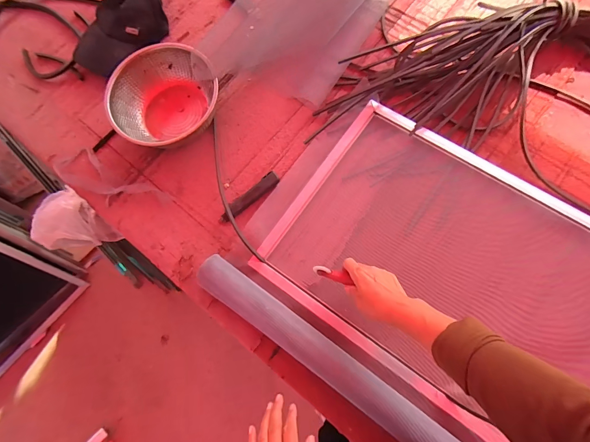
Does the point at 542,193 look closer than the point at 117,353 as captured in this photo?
Yes

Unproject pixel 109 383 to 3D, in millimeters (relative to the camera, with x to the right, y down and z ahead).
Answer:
(-751, 656, 1254)

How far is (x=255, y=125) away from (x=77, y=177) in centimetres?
45.3

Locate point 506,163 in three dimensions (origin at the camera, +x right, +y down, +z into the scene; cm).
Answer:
(44.0, -12.0, 64.6)

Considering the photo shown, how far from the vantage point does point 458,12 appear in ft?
2.555

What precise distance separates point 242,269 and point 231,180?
0.209 meters

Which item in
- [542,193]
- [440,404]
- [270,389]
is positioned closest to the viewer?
[440,404]

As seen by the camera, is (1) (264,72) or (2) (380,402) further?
(1) (264,72)

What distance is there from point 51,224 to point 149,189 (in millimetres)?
232

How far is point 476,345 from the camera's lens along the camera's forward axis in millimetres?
352

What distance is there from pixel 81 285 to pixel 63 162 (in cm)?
86.2

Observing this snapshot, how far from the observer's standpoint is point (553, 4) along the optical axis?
660mm

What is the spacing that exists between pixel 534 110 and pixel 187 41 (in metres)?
0.866

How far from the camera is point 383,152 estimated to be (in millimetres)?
667

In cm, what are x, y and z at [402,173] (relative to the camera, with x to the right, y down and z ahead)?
(22.5, -10.0, 65.1)

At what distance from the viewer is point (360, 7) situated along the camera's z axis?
80.5 centimetres

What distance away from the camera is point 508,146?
0.659 m

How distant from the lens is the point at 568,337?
0.571 meters

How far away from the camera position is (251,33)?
2.662 ft

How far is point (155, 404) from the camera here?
124.0 centimetres

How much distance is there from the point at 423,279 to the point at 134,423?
4.188ft

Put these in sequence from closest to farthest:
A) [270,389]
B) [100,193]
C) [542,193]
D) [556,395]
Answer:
[556,395], [542,193], [100,193], [270,389]
